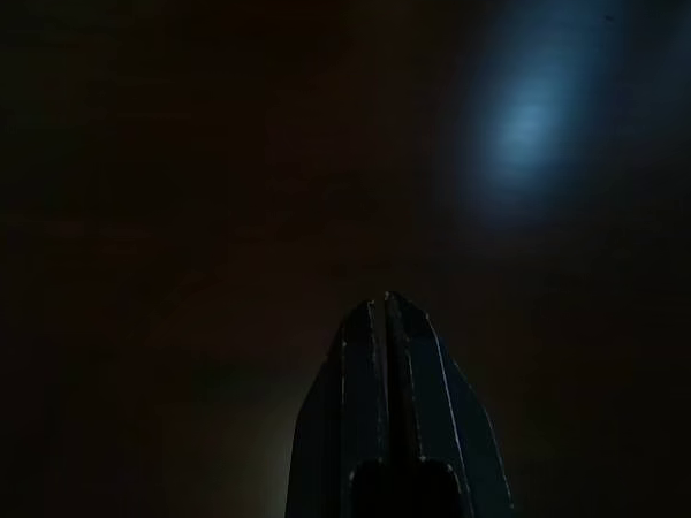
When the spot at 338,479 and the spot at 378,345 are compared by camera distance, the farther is the spot at 378,345.
